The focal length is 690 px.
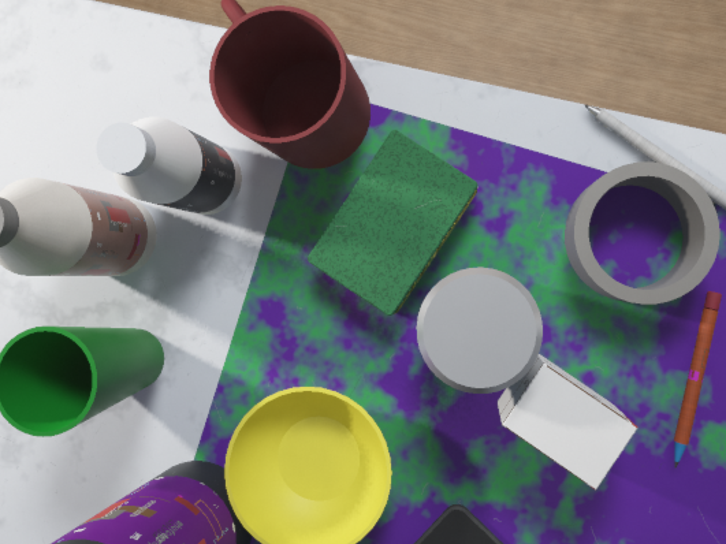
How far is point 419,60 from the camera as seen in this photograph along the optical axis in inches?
56.37

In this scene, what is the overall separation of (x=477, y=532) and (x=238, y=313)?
0.24m

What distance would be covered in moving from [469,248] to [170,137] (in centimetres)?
22.1

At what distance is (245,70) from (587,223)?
0.26 meters

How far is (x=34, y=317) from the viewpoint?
56.2cm

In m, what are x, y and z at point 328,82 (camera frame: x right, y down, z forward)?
(-0.026, -0.144, 0.520)

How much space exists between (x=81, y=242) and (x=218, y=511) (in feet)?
0.65

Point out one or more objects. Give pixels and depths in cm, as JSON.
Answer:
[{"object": "mug", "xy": [289, 85], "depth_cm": 52.5}, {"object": "bowl", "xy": [308, 472], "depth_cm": 52.1}, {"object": "bottle", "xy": [58, 230], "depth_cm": 43.3}, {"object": "box", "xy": [566, 421], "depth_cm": 41.8}]

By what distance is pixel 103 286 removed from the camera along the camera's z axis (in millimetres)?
553

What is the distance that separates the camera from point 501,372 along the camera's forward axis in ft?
1.29

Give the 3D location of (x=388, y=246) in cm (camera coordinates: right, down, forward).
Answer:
(1.9, -1.8, 48.1)

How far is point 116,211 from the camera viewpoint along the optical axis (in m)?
0.49

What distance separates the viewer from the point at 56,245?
1.427ft

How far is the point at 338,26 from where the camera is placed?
57.47 inches

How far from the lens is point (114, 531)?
39.9 centimetres
